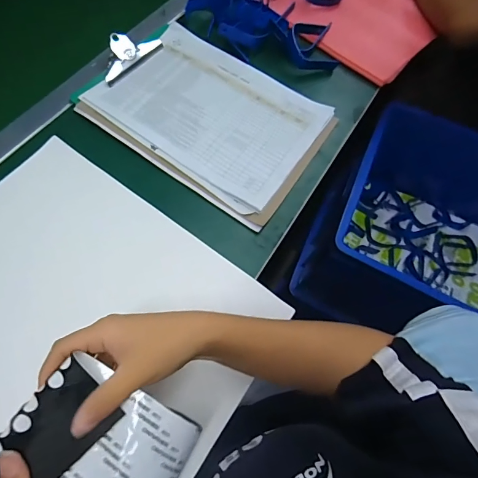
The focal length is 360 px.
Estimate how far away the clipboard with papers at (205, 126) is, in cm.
51.3
